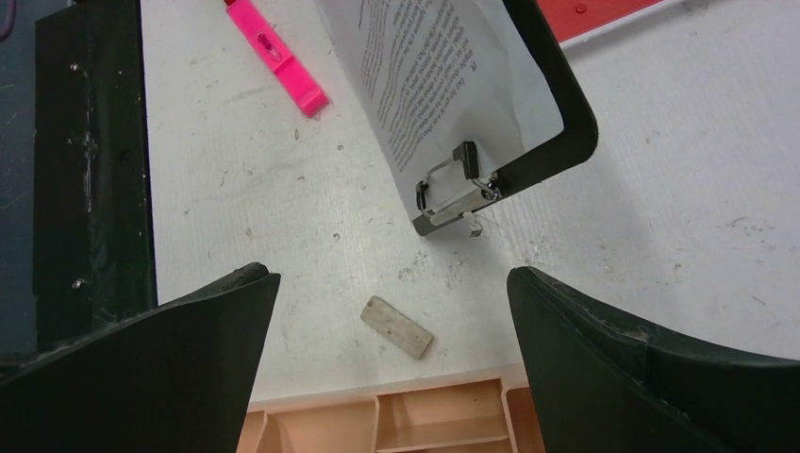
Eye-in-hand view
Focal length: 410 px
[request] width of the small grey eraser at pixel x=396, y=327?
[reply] approx. 2.2cm
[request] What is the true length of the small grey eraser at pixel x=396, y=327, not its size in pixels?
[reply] approx. 5.5cm
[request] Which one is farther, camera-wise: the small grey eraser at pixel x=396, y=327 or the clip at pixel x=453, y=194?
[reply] the small grey eraser
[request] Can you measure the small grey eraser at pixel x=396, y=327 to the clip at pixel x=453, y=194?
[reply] approx. 14.2cm
